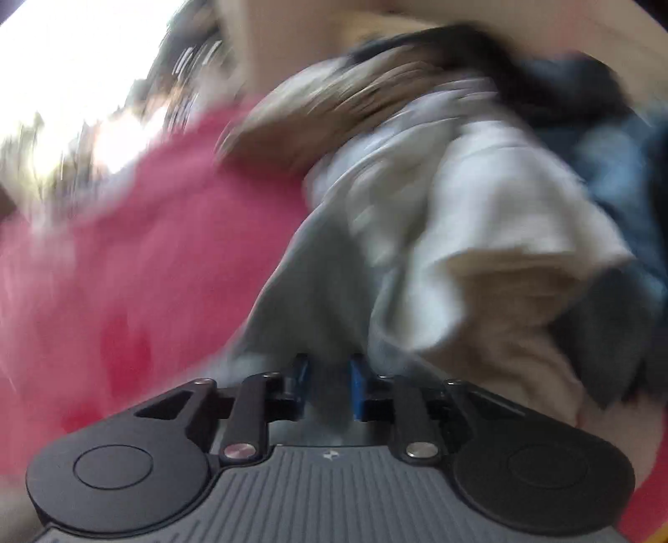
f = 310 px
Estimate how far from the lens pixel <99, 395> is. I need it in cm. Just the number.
16.5
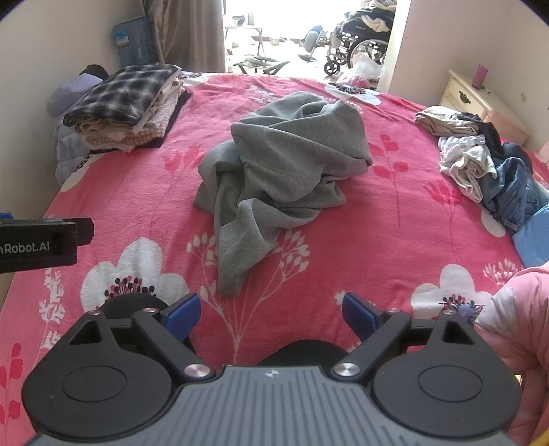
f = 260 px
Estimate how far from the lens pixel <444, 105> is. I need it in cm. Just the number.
127.2
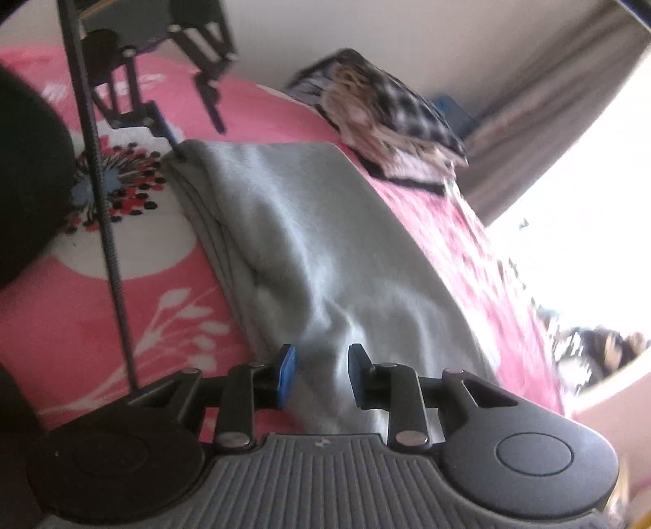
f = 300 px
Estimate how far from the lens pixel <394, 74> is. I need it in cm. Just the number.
119.6
